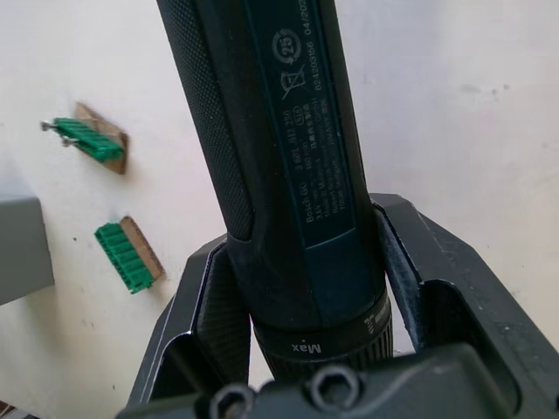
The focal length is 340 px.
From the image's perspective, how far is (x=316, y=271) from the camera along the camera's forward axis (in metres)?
0.070

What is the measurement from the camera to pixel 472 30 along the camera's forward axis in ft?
0.385

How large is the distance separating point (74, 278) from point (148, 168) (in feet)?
0.360

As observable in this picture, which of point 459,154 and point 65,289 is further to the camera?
point 65,289

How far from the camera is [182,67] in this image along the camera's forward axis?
6.3cm

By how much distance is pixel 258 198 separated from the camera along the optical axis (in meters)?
0.065

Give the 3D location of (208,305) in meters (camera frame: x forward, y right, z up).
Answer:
(0.067, -0.014, -0.019)

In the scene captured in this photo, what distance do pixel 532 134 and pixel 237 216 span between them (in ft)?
0.362

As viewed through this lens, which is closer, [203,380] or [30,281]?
[203,380]

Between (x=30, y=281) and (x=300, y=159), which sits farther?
(x=30, y=281)

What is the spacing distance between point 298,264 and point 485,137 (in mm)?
96

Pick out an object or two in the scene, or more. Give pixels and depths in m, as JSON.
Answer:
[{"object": "box", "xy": [18, 249], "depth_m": 0.240}]

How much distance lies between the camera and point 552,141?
0.376 ft

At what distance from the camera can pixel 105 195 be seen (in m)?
0.213

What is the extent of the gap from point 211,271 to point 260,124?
3.4 centimetres

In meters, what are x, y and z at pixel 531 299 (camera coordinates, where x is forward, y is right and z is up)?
(0.124, 0.093, -0.035)

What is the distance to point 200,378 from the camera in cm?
6.4

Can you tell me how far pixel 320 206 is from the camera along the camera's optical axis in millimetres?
67
